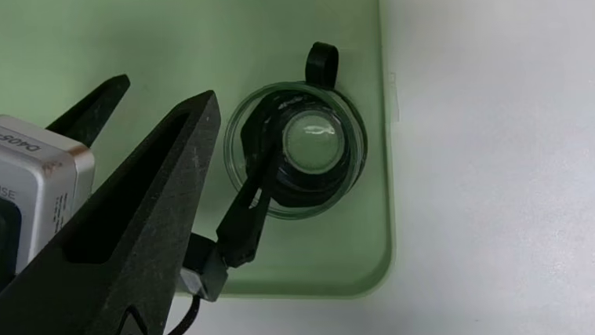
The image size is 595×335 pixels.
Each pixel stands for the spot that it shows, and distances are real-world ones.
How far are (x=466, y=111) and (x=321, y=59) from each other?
0.10m

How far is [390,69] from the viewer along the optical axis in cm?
31.1

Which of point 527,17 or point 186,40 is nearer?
point 527,17

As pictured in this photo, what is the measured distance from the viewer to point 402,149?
0.32 metres

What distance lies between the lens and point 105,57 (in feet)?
1.20

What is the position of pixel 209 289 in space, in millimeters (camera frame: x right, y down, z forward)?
(-41, 58, 255)

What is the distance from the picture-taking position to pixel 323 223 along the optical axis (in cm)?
33.7

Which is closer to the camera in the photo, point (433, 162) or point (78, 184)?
point (78, 184)

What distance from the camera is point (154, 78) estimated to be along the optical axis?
0.36 metres

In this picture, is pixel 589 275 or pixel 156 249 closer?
pixel 156 249

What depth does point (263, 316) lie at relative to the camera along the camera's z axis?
1.181 feet

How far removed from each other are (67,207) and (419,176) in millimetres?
200

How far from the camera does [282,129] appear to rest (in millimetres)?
319

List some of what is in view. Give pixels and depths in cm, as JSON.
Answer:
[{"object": "bowl", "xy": [295, 149], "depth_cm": 33.1}]

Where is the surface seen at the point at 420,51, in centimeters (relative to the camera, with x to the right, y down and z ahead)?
(7.6, -7.2, 30.4)

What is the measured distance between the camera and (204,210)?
0.36 metres

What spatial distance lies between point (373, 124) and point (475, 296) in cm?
12.7

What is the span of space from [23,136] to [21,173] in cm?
1.9
